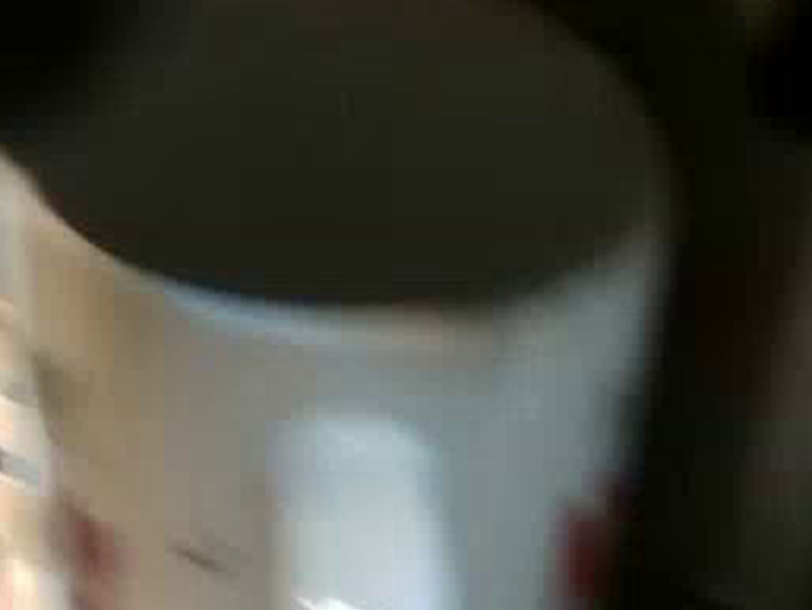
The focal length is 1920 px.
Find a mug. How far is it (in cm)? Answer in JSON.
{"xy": [333, 254], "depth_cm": 21.7}
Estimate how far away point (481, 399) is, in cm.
21.5
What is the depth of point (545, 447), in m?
0.226
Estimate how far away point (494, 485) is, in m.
0.225
